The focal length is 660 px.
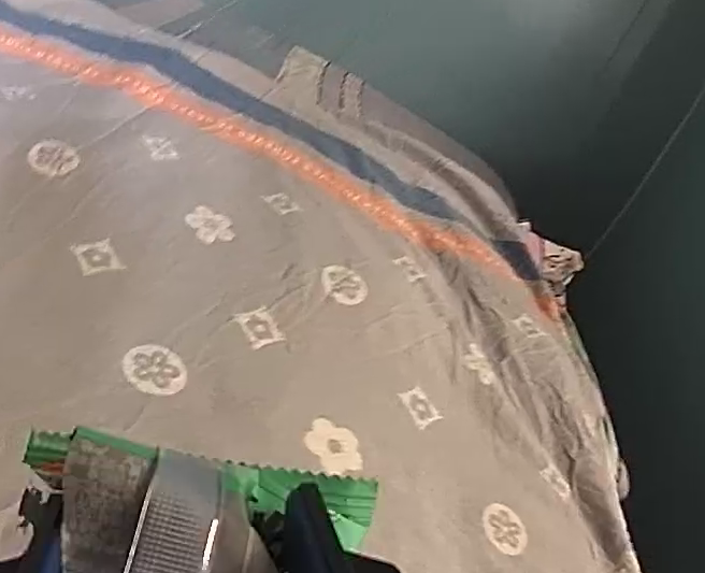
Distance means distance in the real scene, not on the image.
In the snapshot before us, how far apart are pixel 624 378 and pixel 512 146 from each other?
67.7 centimetres

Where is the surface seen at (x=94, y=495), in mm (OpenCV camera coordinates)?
(-44, 36, 104)

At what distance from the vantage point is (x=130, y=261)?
0.479 meters

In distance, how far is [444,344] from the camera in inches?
24.74

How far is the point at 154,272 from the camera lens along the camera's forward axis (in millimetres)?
485

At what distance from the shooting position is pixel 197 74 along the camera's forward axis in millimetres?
793

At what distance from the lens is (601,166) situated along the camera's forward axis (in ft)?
5.620

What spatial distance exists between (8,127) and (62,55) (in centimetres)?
21.4

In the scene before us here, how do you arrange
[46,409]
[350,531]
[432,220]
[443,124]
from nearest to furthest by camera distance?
1. [350,531]
2. [46,409]
3. [432,220]
4. [443,124]

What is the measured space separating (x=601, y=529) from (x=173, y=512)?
1.808 feet

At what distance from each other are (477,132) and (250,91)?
3.285 feet

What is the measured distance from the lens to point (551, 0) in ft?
5.061

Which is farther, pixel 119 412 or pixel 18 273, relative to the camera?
pixel 18 273

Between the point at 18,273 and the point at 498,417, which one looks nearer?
the point at 18,273

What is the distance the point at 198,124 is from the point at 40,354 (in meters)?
0.422

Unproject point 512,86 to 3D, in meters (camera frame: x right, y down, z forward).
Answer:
(0.436, -0.517, 1.651)

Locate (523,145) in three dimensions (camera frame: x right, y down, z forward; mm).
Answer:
(472, -375, 1715)

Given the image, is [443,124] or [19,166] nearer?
[19,166]

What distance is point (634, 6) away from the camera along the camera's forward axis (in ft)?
5.001

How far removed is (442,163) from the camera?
967 mm

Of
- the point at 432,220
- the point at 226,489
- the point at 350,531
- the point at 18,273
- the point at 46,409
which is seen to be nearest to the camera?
the point at 226,489

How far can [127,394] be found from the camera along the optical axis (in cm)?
38.0

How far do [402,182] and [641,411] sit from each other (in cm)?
76.3
